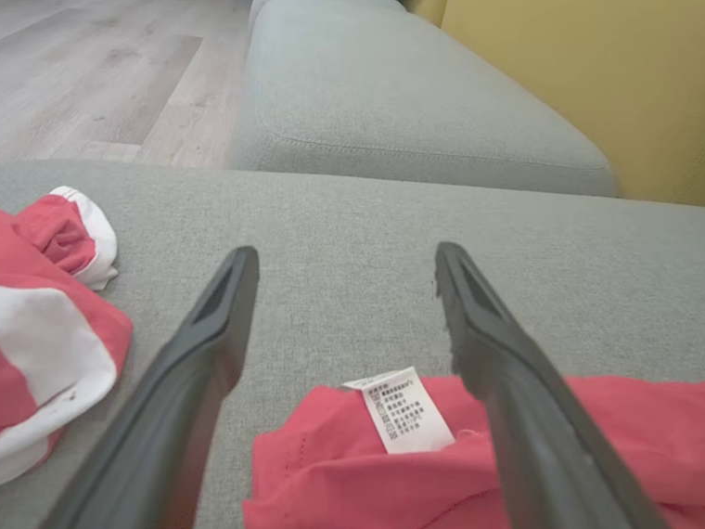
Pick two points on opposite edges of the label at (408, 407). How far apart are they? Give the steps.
True size ≈ 2.5 cm
Edge pixels: (375, 427), (429, 395)
Size in pixels = √((429 - 375)² + (427 - 395)²) = 63 px
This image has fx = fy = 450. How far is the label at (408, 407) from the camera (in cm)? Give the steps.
Distance from the camera = focal length × true size / size in pixels = 450 × 2.5 / 63 = 17.9 cm
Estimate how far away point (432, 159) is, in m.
0.594
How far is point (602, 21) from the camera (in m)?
0.780
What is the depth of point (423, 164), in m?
0.592
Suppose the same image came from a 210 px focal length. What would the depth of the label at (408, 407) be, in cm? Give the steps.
Distance from the camera = focal length × true size / size in pixels = 210 × 2.5 / 63 = 8.3 cm
